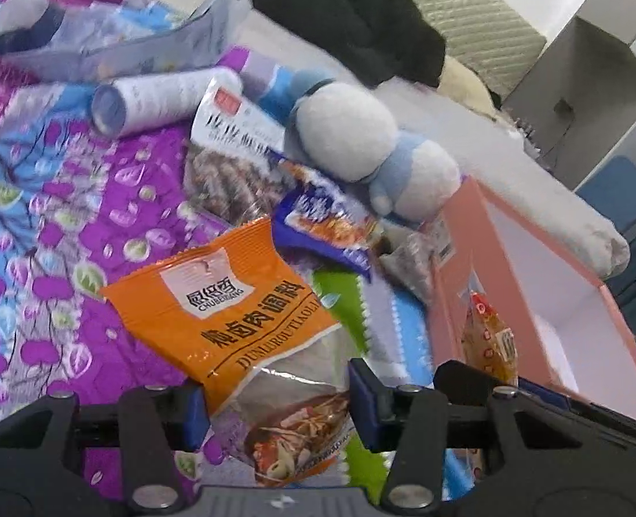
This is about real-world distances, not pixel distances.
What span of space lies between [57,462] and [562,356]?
715mm

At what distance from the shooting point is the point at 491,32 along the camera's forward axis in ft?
5.929

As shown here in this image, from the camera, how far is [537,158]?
142.2 centimetres

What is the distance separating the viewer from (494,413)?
0.287 ft

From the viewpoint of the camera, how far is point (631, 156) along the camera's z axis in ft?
5.885

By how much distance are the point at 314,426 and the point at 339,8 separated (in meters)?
0.859

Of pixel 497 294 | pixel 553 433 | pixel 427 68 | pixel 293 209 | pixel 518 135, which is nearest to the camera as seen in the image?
pixel 553 433

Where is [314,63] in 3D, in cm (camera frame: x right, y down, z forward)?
(-0.1, -33.8, 70.2)

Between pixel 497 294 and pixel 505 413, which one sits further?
pixel 497 294

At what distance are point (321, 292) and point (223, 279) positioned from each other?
0.807 feet

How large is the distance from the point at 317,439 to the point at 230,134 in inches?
16.03

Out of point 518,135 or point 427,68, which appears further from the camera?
point 518,135

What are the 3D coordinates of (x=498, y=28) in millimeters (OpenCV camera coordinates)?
(911, -1132, 1796)

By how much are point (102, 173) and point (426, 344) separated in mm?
348

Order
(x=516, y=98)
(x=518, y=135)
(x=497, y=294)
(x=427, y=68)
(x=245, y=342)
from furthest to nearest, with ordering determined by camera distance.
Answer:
(x=516, y=98) > (x=518, y=135) > (x=427, y=68) > (x=497, y=294) > (x=245, y=342)

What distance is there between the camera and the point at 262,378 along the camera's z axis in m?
0.128

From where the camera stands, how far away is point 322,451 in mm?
128

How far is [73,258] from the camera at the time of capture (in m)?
0.263

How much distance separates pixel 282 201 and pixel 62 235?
0.759 feet

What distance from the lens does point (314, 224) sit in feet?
1.476

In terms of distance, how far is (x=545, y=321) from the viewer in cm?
65.2

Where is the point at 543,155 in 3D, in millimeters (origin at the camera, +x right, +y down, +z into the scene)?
(1283, -583, 2177)

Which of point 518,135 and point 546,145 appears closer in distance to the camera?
point 518,135
